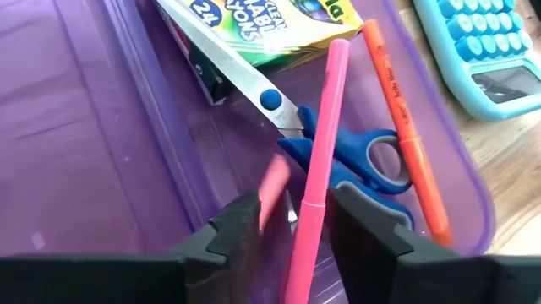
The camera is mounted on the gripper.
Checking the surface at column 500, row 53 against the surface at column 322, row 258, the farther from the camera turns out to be the surface at column 500, row 53.
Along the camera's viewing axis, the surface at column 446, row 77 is 214 mm out.
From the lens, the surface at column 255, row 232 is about 88 mm away.
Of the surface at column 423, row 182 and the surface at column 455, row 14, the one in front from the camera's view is the surface at column 423, row 182.
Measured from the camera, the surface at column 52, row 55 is 126 mm away.
